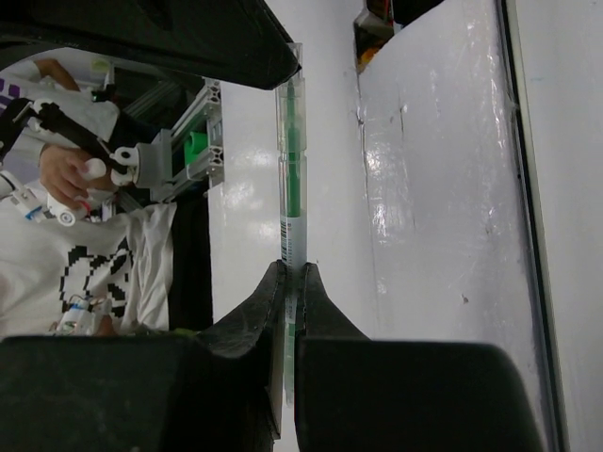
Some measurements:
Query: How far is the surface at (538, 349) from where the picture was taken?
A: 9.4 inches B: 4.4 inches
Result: A
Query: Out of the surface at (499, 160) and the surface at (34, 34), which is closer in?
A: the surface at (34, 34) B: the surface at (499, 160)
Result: A
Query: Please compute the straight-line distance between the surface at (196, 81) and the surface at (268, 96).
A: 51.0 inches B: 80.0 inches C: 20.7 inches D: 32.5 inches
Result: A
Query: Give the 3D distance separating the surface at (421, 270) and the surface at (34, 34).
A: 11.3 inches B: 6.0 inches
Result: A
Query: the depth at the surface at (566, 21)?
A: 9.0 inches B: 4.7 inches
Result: A
